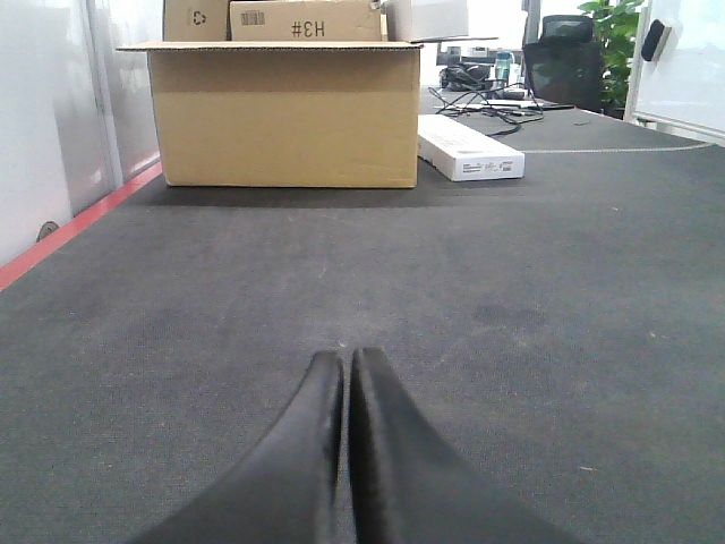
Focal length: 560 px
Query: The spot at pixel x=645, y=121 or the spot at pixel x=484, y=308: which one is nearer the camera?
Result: The spot at pixel x=484, y=308.
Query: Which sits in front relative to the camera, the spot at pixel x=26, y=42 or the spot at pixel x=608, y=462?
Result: The spot at pixel x=608, y=462.
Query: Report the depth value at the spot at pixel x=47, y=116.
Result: 0.851 m.
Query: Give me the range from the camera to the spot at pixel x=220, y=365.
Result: 0.466 m.
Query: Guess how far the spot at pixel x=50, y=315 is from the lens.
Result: 0.554 m.
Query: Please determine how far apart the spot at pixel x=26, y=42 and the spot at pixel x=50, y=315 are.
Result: 0.467 m.
